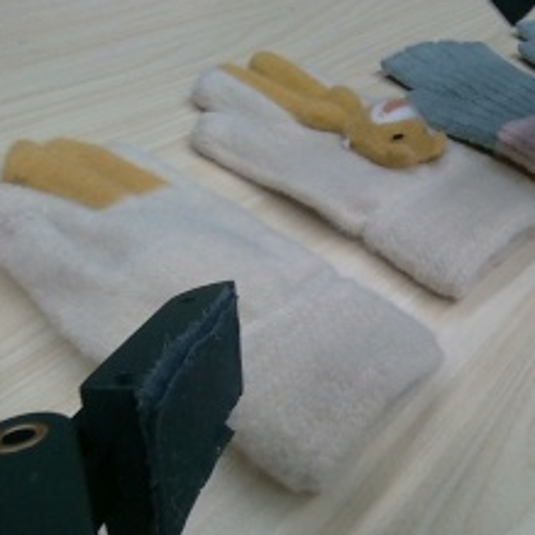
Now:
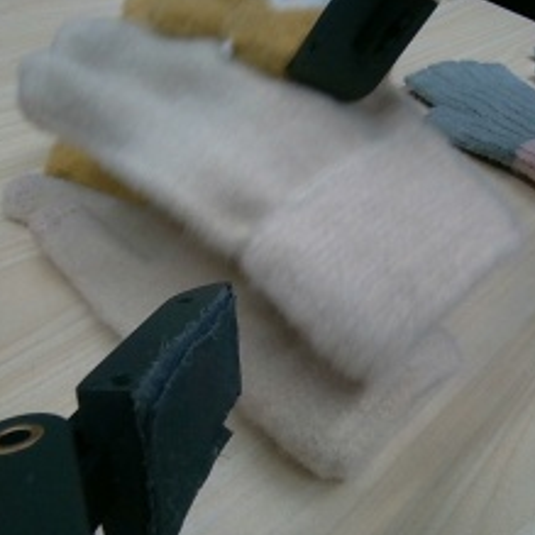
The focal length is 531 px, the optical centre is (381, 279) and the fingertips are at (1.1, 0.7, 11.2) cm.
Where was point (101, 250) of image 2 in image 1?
[58, 260]
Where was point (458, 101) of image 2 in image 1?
[436, 83]
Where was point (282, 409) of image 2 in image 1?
[249, 421]
